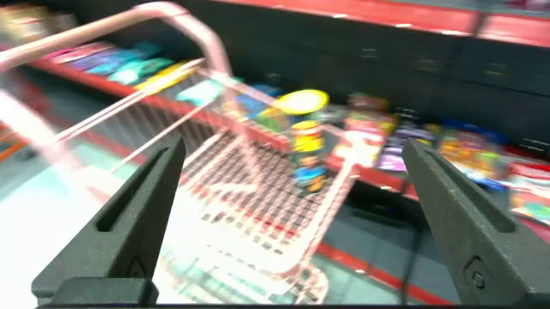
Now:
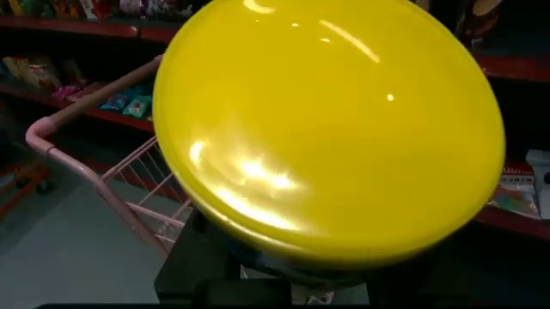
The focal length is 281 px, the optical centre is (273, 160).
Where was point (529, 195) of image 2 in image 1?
out of view
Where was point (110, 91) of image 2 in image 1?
[79, 35]
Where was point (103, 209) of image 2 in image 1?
hidden
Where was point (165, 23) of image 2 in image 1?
out of view
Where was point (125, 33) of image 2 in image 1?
out of view
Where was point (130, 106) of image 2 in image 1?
[120, 72]
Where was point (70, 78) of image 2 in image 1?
hidden
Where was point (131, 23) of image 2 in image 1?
out of view
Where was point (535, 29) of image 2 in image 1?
out of view
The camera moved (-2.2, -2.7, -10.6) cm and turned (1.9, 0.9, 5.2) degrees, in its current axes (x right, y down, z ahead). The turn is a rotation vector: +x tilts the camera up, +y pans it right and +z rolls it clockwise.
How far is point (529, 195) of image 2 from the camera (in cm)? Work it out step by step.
Same point in image 1: out of view, so can't triangulate
Depth ≈ 75.7 cm
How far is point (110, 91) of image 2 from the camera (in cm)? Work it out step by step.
Same point in image 1: (79, 35)
Lens distortion: small
Without the rotation = (79, 35) rotated by (-1.9, -0.9, -5.2) degrees = (65, 63)
Shift in x = 65 - 110 = -45 px
Pixels from centre = 65 - 273 = -208 px
Depth = (focal length · move right - pixels from centre · move ahead) / shift = (281 · (-2.2) - (-208) · (-10.6)) / (-45) = (-618.2 - 2204.8) / (-45) = -2823 / (-45) = 62.7 cm
